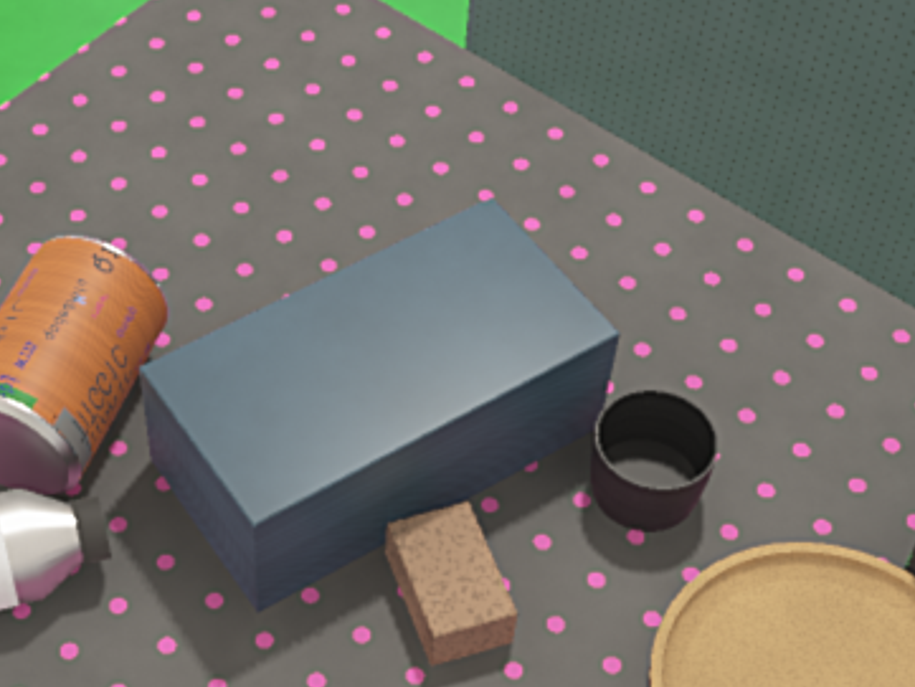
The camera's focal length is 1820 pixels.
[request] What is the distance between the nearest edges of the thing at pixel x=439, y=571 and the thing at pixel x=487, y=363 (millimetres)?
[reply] 4 mm
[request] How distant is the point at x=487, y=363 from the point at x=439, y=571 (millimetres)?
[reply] 97 mm
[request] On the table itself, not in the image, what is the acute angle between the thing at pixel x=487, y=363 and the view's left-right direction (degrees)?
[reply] 35°
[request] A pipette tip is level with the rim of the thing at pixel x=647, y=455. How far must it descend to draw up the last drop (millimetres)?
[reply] 37 mm
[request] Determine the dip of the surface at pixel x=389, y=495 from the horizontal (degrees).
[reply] 90°
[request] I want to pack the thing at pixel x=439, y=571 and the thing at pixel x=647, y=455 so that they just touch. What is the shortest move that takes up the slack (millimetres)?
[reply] 63 mm
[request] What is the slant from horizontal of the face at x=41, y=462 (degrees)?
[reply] 90°
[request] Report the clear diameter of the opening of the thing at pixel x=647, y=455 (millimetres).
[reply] 55 mm
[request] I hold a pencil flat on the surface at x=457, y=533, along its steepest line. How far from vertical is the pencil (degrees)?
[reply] 90°
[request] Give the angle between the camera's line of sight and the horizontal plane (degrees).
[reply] 52°
